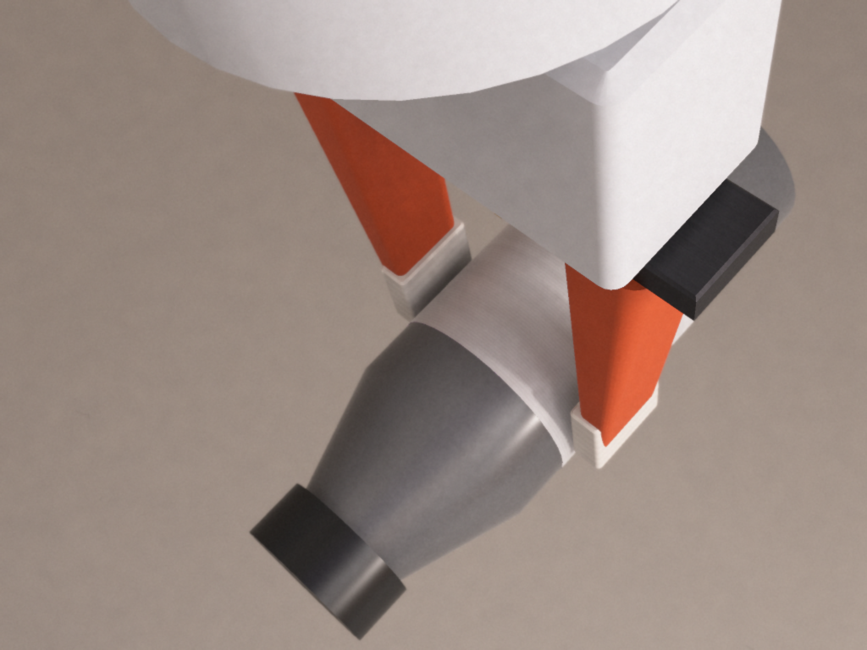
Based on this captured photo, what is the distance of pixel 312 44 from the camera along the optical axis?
102mm

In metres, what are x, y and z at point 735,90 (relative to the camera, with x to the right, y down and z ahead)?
(0.034, -0.026, 0.131)

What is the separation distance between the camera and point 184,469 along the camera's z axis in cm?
69.0

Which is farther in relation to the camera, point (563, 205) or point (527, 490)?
point (527, 490)

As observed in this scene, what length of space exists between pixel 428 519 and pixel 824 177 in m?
0.79

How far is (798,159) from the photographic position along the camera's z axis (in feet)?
3.09

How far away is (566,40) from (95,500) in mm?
618

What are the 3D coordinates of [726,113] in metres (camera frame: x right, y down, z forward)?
(0.034, -0.024, 0.133)

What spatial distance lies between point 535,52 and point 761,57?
40 millimetres

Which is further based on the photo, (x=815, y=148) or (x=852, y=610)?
(x=815, y=148)

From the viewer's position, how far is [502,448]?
216 millimetres

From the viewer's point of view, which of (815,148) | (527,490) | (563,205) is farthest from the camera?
(815,148)

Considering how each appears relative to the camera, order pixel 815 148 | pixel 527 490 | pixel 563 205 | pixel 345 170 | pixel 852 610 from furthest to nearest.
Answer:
1. pixel 815 148
2. pixel 852 610
3. pixel 527 490
4. pixel 345 170
5. pixel 563 205

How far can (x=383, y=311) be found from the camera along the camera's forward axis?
0.80 meters

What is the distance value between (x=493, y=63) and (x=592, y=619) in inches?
21.30

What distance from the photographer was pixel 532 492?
226mm

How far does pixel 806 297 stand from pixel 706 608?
0.28 m

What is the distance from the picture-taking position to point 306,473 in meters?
0.69

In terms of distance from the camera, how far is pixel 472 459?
21.4cm

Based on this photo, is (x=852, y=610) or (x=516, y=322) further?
(x=852, y=610)

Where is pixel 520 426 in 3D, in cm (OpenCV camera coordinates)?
(1.6, 1.9, 21.7)

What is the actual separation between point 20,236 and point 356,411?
2.332ft

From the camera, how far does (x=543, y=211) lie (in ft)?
0.45
